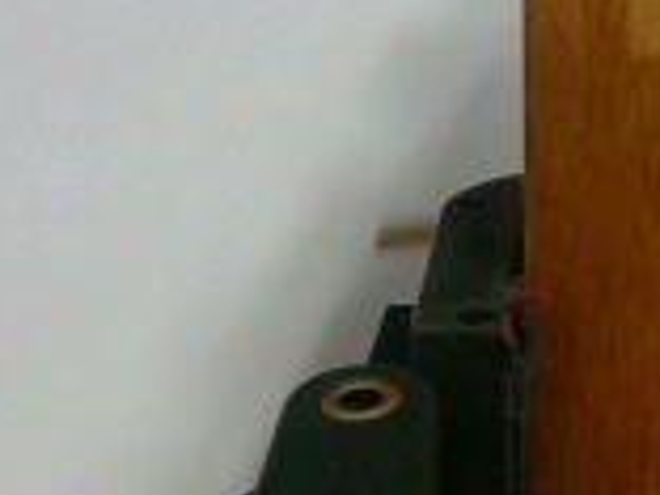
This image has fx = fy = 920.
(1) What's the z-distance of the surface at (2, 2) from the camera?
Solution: Around 37 centimetres.
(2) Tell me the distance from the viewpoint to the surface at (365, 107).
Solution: Maybe 32 centimetres.
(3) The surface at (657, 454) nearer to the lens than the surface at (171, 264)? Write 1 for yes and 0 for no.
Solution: 1
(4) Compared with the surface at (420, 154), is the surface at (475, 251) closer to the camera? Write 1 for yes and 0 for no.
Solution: 1
